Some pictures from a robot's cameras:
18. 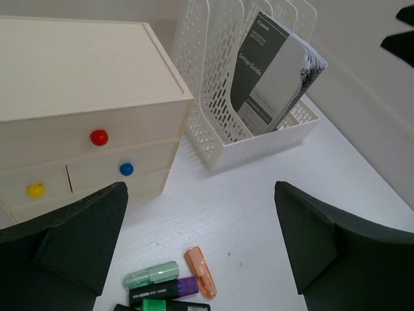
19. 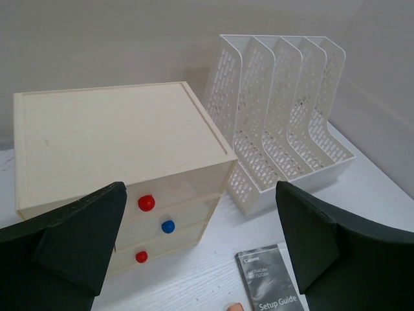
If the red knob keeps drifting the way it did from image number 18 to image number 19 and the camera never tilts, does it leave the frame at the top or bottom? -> Bottom.
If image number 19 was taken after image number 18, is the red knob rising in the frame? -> No.
